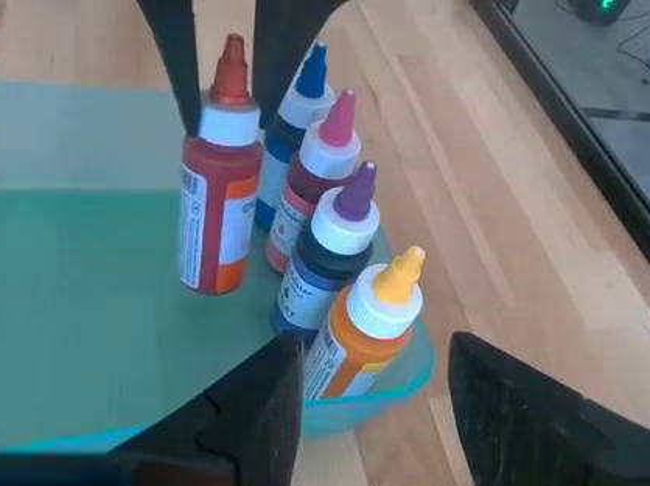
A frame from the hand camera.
(1) Suppose the orange bottle located at 366,333 gets towed away from the red bottle located at 221,157. Which side of the orange bottle located at 366,333 is at the back, left or right?
Solution: left
(2) From the camera's view, can you rule out the red bottle located at 221,157 being to the left of the orange bottle located at 366,333?
Solution: no
(3) Does dragging the orange cap located at 227,92 leftward take it away from the middle of the image?
Solution: yes
(4) Is the gripper's horizontal pixel coordinate smaller or larger than the orange cap located at 227,92's, when x is measured from the left edge of the camera image?
Solution: larger
